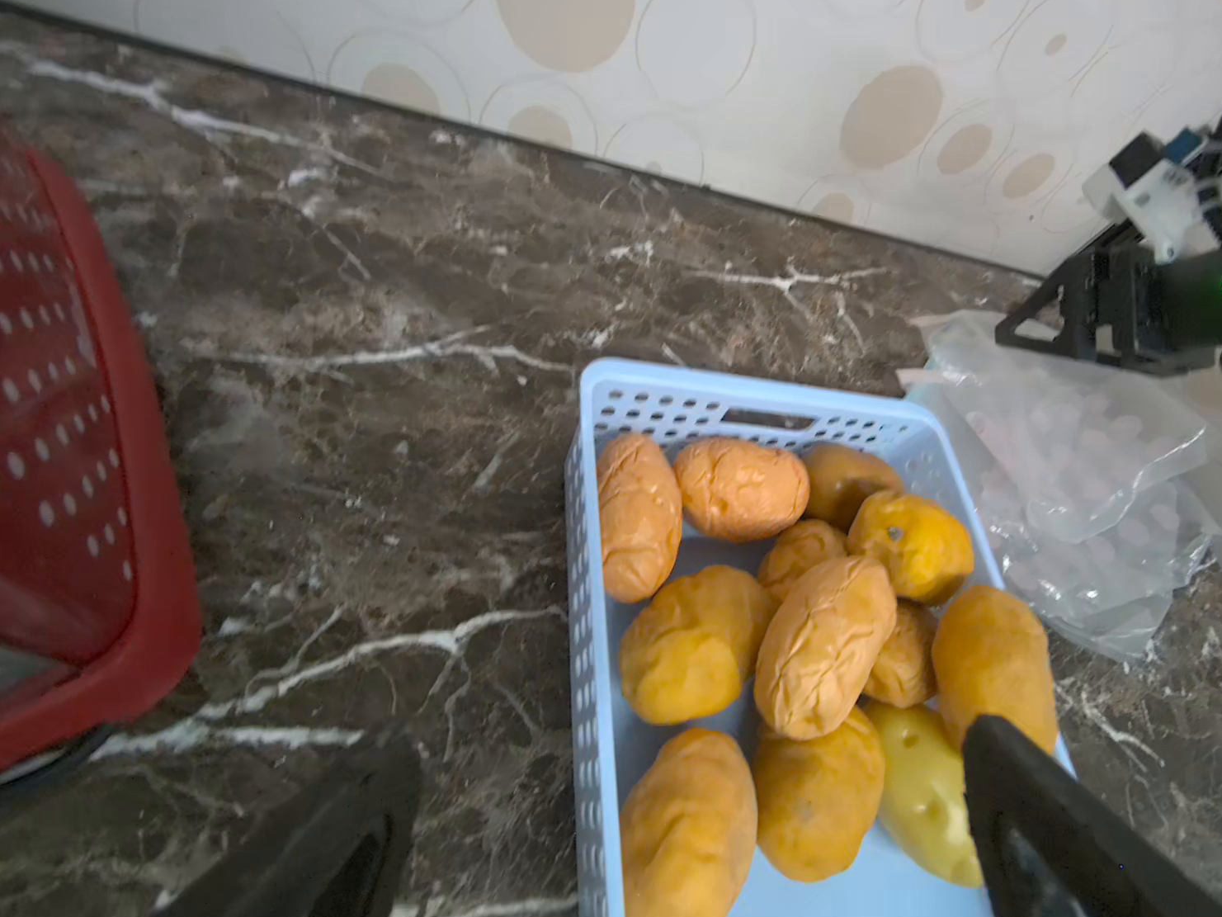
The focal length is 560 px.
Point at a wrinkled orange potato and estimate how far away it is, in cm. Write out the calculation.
Location: (745, 484)
Opposite edges: (740, 440), (740, 541)
Size in the image = 541 - 440 = 101 px
Actual size ≈ 5.7 cm
Depth = focal length · actual size / size in the image = 560 · 5.7 / 101 = 31.6 cm
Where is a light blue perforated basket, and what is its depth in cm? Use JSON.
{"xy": [679, 404], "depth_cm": 31.7}
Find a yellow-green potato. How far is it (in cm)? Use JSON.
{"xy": [922, 796], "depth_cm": 29.4}
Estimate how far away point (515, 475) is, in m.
0.33
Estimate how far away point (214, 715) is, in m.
0.23
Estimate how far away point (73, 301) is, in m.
0.22
